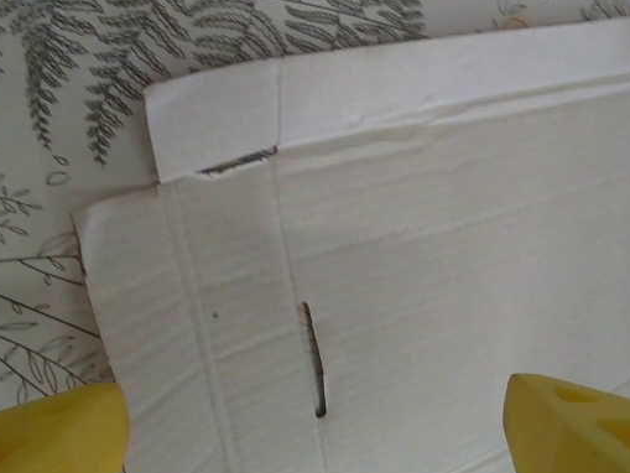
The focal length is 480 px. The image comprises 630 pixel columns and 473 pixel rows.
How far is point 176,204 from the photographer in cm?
12.5

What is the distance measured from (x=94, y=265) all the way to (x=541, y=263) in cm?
15.9

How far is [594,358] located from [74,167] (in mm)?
217

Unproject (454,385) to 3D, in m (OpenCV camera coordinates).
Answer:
(0.051, 0.055, 0.180)

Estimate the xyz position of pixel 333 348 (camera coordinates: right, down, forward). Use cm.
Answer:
(0.6, 3.5, 15.4)

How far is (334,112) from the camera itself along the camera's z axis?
0.140 meters

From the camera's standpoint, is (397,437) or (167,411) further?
(397,437)

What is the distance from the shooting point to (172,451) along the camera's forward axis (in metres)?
0.137

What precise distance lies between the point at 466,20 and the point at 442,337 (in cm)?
10.7

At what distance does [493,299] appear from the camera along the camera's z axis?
181mm

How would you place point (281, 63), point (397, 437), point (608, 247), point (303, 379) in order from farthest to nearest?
point (608, 247)
point (397, 437)
point (303, 379)
point (281, 63)

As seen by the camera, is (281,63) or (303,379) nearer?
(281,63)

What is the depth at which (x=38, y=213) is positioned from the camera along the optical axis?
0.112 metres

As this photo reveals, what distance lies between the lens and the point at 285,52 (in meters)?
0.131

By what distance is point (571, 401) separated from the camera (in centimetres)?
8.0

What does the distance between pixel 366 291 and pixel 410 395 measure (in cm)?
4.5

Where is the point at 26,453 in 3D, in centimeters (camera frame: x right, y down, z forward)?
(-4.0, 3.0, 6.6)

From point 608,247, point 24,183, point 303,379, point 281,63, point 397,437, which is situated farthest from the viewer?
point 608,247

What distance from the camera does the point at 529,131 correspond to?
174mm

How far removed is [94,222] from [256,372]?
0.207 feet

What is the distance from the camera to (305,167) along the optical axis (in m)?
0.139

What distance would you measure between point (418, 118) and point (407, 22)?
1.14 inches
